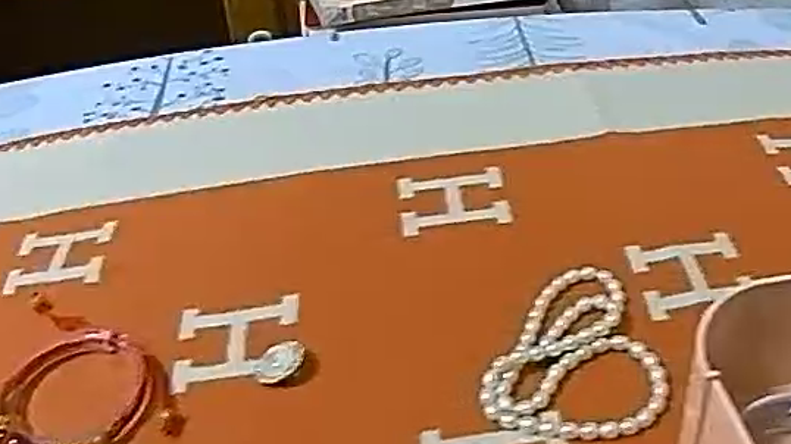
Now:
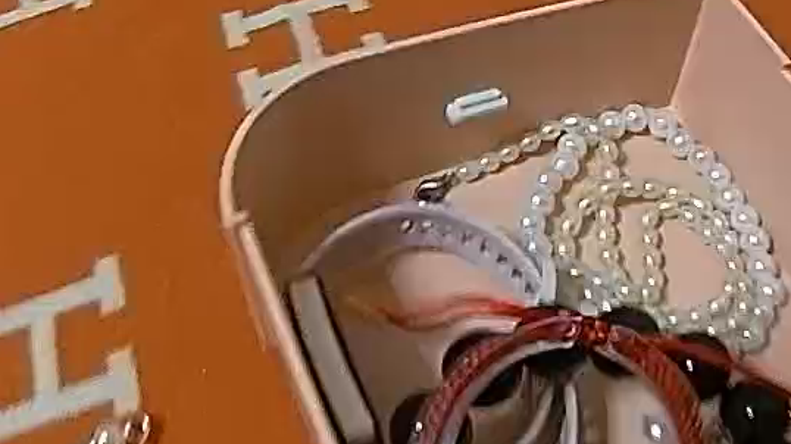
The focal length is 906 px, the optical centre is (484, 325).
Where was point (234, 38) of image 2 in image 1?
[637, 266]
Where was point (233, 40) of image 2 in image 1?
[636, 267]
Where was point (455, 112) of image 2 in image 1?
out of view
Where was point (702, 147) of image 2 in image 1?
out of view
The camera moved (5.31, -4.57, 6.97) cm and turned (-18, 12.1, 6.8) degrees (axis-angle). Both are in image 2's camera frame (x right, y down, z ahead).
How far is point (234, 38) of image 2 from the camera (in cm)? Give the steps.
Same point in image 1: (637, 266)
Lens distortion: too large to triangulate
Depth by eye ≈ 25.6 cm
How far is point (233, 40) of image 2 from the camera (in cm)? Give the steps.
Same point in image 1: (636, 267)
Lens distortion: too large to triangulate
Depth by eye ≈ 25.6 cm
